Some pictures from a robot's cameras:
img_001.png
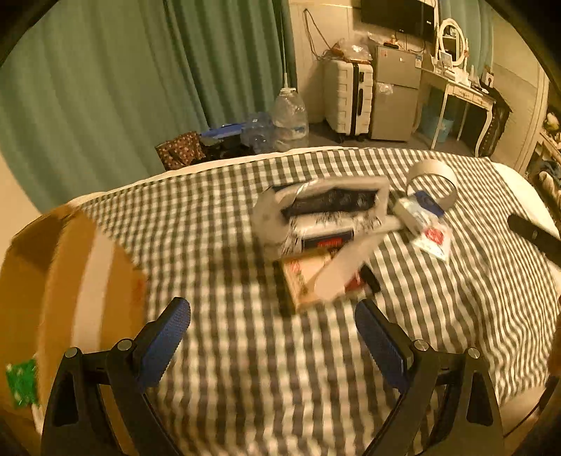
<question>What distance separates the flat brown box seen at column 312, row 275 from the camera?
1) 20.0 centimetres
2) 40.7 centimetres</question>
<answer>1) 20.0 centimetres</answer>
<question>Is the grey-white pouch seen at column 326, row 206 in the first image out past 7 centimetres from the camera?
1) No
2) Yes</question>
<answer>2) Yes</answer>
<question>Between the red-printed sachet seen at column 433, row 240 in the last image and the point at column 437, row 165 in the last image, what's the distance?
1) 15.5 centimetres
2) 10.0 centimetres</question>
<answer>2) 10.0 centimetres</answer>
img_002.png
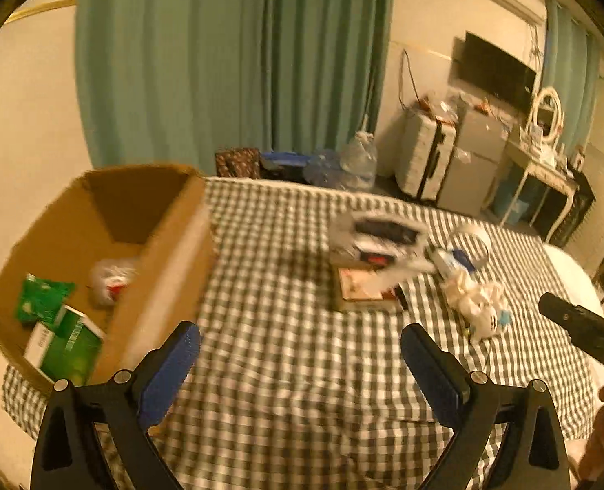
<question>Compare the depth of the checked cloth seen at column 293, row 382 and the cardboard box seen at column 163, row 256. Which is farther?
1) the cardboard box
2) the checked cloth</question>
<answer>2) the checked cloth</answer>
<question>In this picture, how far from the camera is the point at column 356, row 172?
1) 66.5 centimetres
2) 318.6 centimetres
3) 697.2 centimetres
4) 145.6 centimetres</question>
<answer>4) 145.6 centimetres</answer>
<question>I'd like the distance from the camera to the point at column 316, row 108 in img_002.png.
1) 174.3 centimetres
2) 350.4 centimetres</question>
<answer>1) 174.3 centimetres</answer>
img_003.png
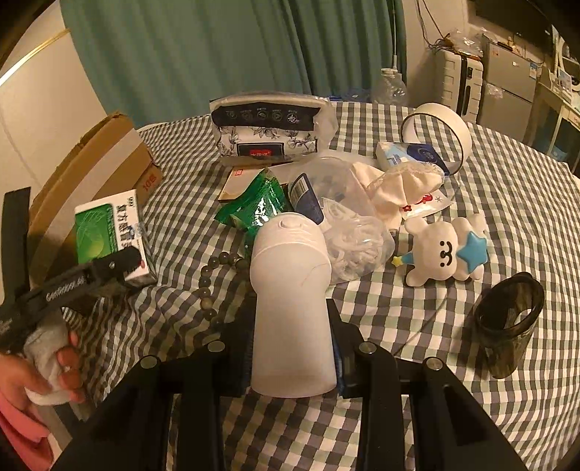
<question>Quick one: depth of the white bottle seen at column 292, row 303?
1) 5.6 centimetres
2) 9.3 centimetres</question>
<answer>2) 9.3 centimetres</answer>
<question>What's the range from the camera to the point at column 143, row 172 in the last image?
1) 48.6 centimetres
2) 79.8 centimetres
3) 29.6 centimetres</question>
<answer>3) 29.6 centimetres</answer>
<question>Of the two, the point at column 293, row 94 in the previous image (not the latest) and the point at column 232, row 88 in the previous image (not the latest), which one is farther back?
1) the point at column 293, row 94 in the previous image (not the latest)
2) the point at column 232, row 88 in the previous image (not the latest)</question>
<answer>1) the point at column 293, row 94 in the previous image (not the latest)</answer>
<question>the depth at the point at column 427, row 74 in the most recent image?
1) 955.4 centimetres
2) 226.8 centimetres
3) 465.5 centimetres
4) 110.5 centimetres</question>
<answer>4) 110.5 centimetres</answer>
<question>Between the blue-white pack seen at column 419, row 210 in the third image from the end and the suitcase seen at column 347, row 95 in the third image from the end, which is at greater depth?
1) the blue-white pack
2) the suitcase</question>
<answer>2) the suitcase</answer>
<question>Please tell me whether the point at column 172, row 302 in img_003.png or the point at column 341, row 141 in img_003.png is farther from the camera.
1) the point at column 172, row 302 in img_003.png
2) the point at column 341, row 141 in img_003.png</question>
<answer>2) the point at column 341, row 141 in img_003.png</answer>
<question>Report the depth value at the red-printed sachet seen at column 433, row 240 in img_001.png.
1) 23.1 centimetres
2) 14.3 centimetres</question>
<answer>1) 23.1 centimetres</answer>
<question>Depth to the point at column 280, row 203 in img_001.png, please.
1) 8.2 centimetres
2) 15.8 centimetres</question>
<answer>2) 15.8 centimetres</answer>
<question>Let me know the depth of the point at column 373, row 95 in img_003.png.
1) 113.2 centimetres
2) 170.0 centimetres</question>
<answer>1) 113.2 centimetres</answer>
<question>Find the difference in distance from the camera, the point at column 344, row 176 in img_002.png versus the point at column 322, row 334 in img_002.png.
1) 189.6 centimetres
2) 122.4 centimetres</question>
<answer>2) 122.4 centimetres</answer>
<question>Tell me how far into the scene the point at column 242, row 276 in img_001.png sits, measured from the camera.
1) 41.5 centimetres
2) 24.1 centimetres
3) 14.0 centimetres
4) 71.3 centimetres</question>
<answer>2) 24.1 centimetres</answer>
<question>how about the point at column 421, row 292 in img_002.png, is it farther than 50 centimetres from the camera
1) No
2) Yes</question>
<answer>1) No</answer>
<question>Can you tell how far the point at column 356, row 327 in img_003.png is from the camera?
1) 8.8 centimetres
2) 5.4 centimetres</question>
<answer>1) 8.8 centimetres</answer>
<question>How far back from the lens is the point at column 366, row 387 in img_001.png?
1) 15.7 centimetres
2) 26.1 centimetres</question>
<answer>1) 15.7 centimetres</answer>
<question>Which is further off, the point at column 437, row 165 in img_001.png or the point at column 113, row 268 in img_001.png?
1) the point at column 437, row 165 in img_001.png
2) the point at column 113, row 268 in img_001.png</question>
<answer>1) the point at column 437, row 165 in img_001.png</answer>
